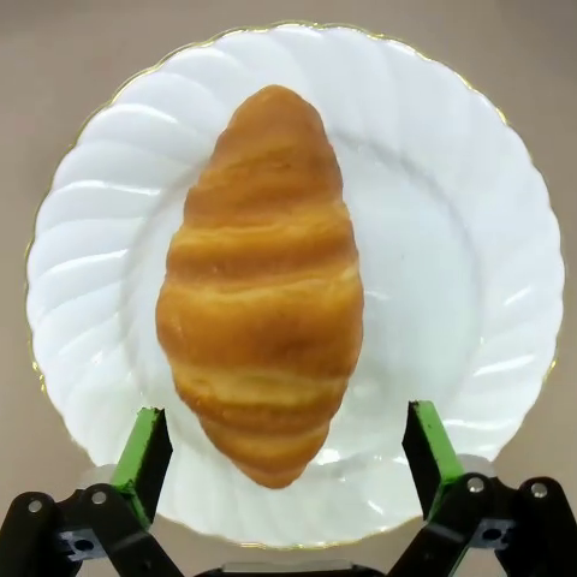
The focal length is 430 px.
Would the golden-brown ridged croissant be narrow enough to fit between fingers spread 100 millimeters apart?
(A) No
(B) Yes
B
quick one: does the white scalloped plate at (458, 241) move right or left to get to the golden-brown ridged croissant?
(A) right
(B) left
B
